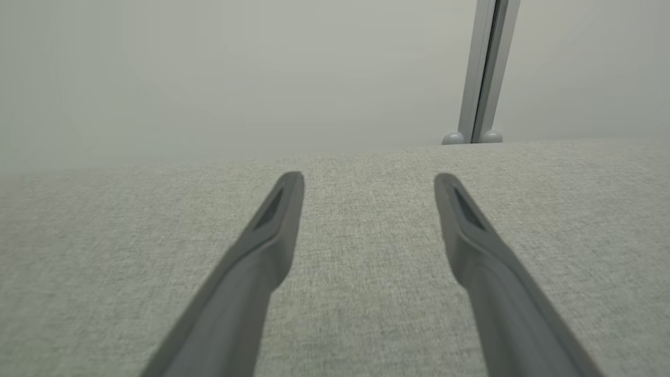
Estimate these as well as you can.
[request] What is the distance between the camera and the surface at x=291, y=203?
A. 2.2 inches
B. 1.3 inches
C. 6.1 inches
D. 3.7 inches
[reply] D
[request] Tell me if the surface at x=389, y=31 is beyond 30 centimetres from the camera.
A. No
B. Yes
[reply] B
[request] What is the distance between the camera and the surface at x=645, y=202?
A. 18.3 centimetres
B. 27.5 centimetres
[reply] A
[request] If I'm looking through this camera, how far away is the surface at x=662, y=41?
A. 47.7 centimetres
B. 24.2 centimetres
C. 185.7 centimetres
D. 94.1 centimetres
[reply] A
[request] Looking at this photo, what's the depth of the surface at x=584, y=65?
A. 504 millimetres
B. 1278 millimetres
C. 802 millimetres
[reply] A
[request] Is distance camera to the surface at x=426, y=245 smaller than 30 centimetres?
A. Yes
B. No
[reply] A
